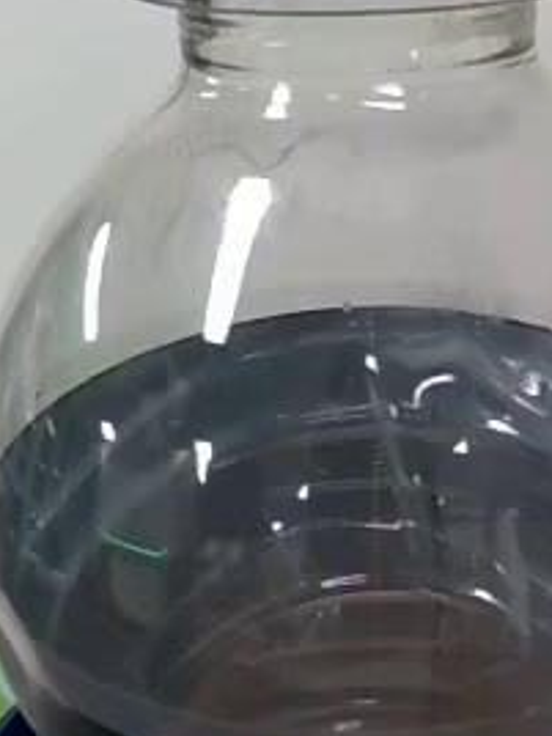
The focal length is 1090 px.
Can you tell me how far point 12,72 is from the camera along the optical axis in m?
0.549

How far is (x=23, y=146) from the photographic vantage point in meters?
0.564

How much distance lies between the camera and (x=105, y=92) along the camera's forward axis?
505 millimetres

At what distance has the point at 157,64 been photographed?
18.70 inches

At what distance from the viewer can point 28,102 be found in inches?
21.56
